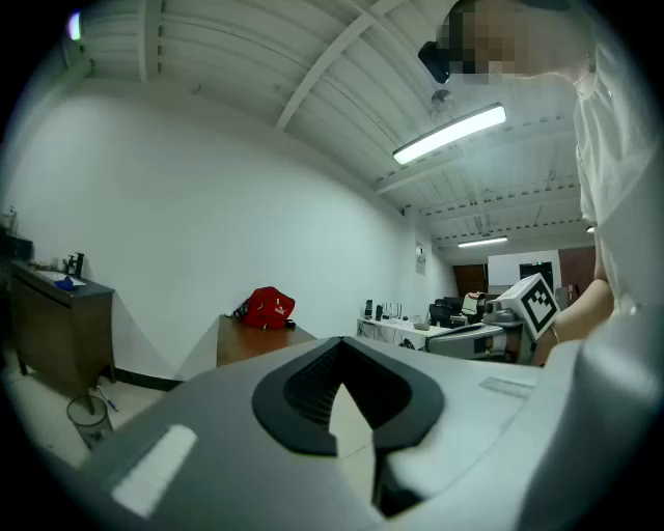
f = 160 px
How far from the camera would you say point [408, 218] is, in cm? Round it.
About 287 centimetres from the camera.
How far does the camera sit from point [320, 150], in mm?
Close to 1731 millimetres.
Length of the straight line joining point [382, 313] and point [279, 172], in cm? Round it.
Estimated: 196 centimetres.
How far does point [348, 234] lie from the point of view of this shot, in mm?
The camera is 1917 millimetres from point [348, 234].
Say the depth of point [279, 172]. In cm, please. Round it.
Its depth is about 138 centimetres.
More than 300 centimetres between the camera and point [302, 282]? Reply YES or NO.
NO
